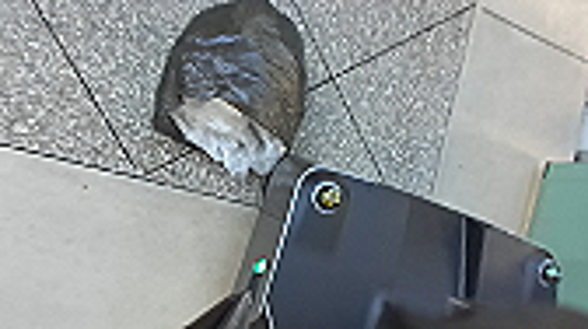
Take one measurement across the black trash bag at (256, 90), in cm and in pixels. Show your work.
Real size ≈ 29.1 cm
Opposite edges: (177, 46), (300, 114)
Apparent size = √((300 - 177)² + (114 - 46)²) = 141 px
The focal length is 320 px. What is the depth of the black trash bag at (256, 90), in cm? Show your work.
Depth = focal length · real size / apparent size = 320 · 29.1 / 141 = 66.0 cm
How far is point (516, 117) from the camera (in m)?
1.09
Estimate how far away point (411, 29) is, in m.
1.00
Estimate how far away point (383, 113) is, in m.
0.97
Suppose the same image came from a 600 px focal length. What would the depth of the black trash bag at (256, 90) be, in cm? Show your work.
Depth = focal length · real size / apparent size = 600 · 29.1 / 141 = 123.8 cm
